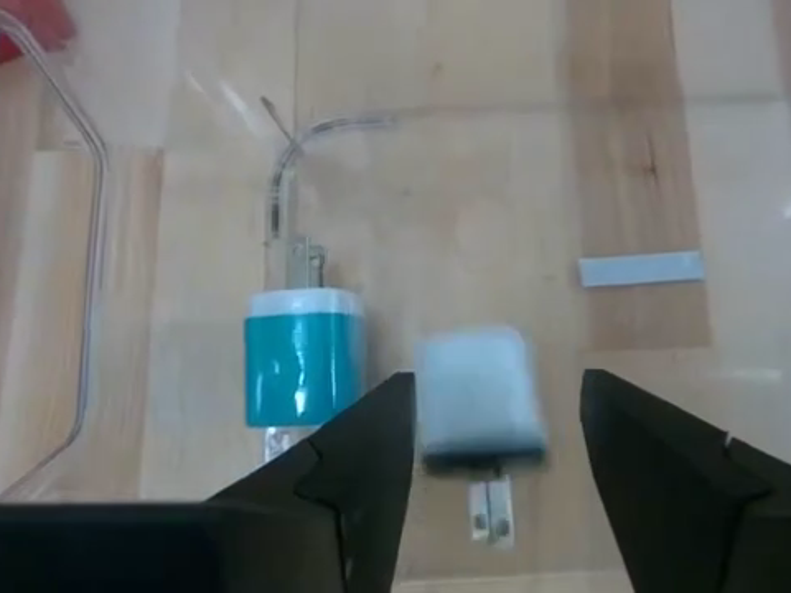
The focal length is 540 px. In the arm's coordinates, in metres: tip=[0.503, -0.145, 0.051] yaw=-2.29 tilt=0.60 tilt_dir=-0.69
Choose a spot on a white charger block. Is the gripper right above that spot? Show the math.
White charger block: at (480, 425)
Going straight down, the gripper lands at: (500, 402)
Error right in the image ≈ -0.005 m
Error up in the image ≈ -0.006 m
Image right, in the arm's axes = (cos(yaw), sin(yaw)) = (cos(-2.29), sin(-2.29)) = (-0.659, -0.752)
Image up, in the arm's axes = (-sin(yaw), cos(yaw)) = (0.752, -0.659)
Move = error right · image right + error up · image up = -0.005 · (-0.659, -0.752) + (-0.006) · (0.752, -0.659) = (-0.001, 0.008) m
Goal = tip + move = (0.503, -0.145) + (-0.001, 0.008) = (0.502, -0.137) m
Distance to move = √((-0.001)² + 0.008²) = 0.008 m
Lined up (within 0.02 m)? 0.008 < 0.02, so yes
